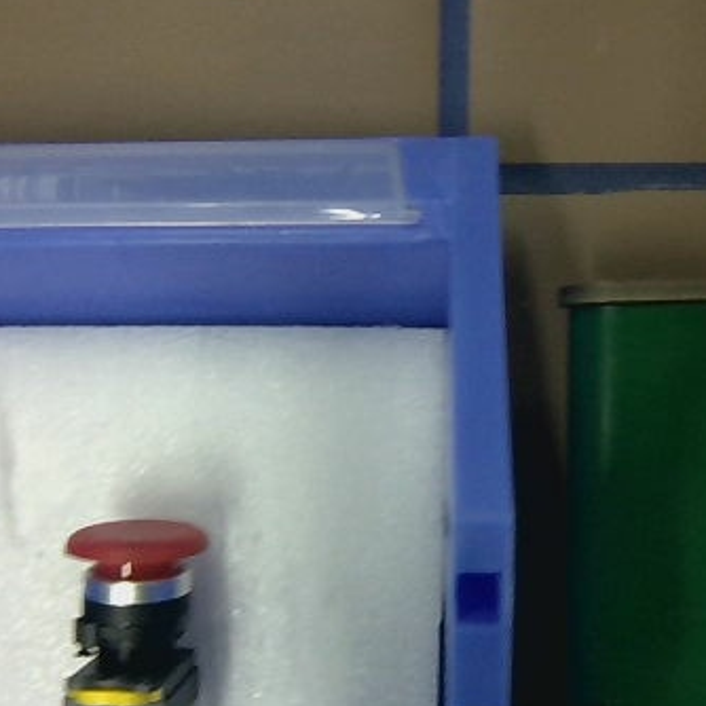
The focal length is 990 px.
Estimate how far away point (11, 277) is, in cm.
27.9
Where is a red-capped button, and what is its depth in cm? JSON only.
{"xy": [132, 550], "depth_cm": 27.0}
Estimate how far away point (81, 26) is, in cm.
32.2
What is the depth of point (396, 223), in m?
0.257
